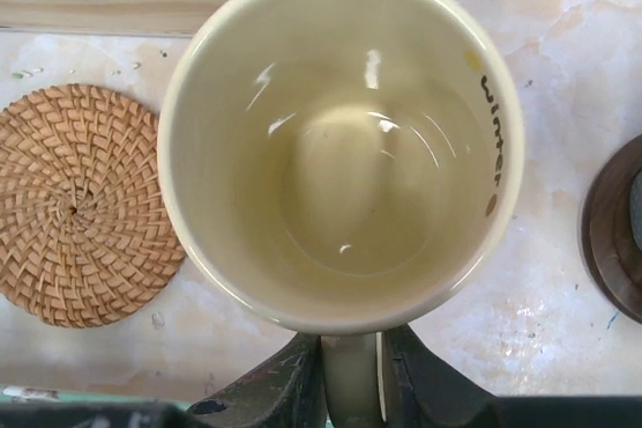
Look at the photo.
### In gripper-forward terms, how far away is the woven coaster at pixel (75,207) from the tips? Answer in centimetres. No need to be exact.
Moving straight along its axis, the tool tip reaches the level of the woven coaster at pixel (75,207) after 7 centimetres.

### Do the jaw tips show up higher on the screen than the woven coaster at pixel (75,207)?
No.

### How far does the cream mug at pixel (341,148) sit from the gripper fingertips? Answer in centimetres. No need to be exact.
Distance from the claw tips to the cream mug at pixel (341,148) is estimated at 6 centimetres.

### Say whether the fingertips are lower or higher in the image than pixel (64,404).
In the image, the fingertips appear higher than pixel (64,404).

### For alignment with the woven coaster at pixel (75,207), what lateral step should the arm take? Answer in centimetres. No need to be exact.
Seen from the wrist camera, the woven coaster at pixel (75,207) is offset from the fingertips by 13 centimetres to the left.

